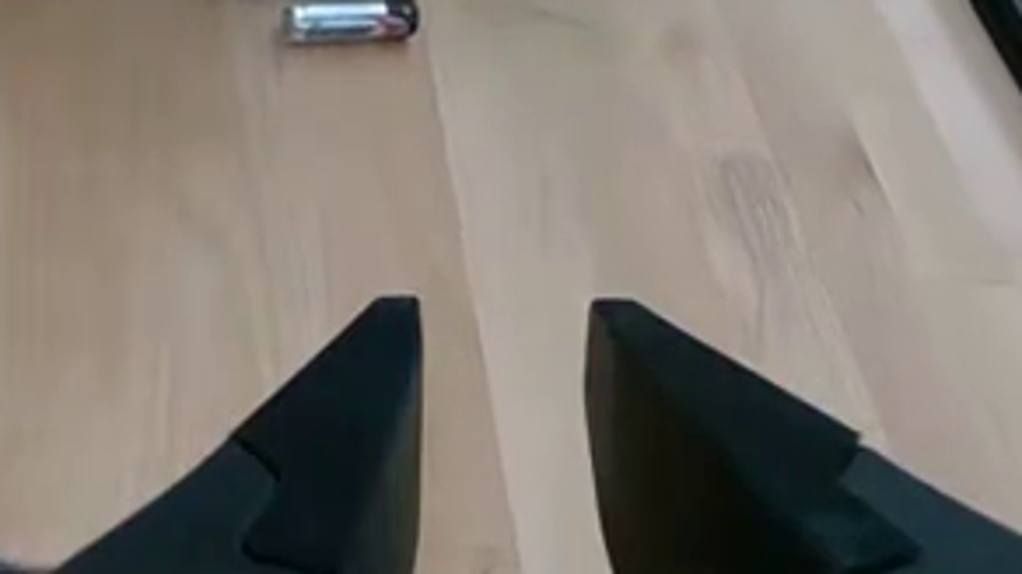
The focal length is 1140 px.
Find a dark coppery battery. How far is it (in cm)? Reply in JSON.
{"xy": [344, 22], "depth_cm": 40.3}
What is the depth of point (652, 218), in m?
0.40
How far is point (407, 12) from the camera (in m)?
0.41
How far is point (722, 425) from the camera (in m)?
0.08
